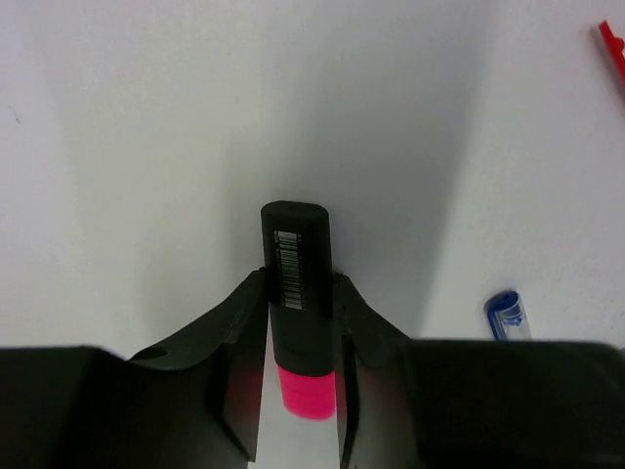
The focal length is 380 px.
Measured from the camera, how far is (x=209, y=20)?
4.23 inches

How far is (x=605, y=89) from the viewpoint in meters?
0.101

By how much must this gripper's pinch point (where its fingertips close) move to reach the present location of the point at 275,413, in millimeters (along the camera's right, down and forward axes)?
(-15, 78, 56)

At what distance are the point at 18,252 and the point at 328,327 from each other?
143mm

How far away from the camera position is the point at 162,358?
6.9 cm

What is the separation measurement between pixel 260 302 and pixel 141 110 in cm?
7.4

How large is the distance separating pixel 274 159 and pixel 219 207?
0.098ft

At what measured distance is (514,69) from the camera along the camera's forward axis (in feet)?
0.336

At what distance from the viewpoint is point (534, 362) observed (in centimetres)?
3.3

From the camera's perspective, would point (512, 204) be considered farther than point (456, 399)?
Yes

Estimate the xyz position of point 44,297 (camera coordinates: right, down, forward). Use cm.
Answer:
(-13.2, 3.0, 18.4)

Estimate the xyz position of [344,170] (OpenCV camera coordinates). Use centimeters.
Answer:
(0.9, -2.1, 12.5)

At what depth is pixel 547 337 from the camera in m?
0.149

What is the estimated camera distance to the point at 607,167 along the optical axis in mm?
112

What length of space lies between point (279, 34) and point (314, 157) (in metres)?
0.037

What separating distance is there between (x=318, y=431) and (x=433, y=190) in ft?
0.500

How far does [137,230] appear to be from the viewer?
0.152 metres

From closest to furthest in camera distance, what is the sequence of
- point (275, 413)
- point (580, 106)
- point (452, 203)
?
point (580, 106) < point (452, 203) < point (275, 413)

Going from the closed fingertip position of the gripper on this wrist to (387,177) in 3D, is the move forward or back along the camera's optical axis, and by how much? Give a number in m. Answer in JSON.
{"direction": "back", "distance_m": 0.025}

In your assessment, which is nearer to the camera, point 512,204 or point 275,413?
point 512,204

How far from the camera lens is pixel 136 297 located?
6.85 inches

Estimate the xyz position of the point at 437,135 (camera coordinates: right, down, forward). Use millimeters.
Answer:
(37, -30, 115)

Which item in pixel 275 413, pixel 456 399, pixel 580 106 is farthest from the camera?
pixel 275 413

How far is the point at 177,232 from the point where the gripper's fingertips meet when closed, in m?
0.052

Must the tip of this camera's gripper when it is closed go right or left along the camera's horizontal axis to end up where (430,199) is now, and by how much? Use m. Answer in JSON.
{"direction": "right", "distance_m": 0.044}

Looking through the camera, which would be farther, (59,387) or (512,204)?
(512,204)

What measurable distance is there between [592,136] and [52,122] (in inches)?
6.82
